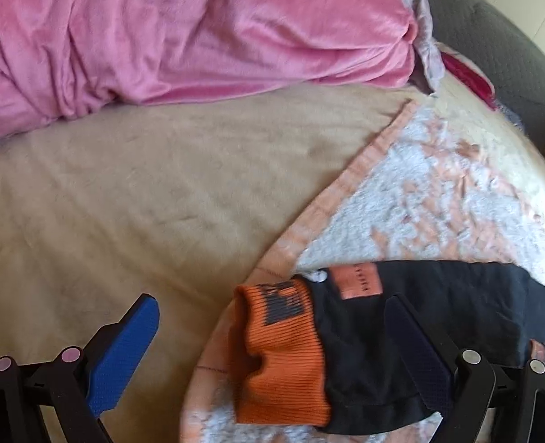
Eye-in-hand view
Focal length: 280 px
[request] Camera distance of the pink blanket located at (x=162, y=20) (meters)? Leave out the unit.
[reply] 0.177
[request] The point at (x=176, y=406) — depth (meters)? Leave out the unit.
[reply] 0.119
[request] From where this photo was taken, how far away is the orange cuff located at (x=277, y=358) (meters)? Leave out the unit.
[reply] 0.127
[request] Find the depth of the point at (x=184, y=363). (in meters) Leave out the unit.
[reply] 0.135
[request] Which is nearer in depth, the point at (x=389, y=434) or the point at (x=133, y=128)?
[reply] point at (x=389, y=434)
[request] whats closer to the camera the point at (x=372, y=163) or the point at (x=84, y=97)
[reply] point at (x=84, y=97)
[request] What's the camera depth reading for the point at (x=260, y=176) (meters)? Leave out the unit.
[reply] 0.238
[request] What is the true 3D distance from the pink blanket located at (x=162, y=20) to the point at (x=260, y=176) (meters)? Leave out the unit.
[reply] 0.167
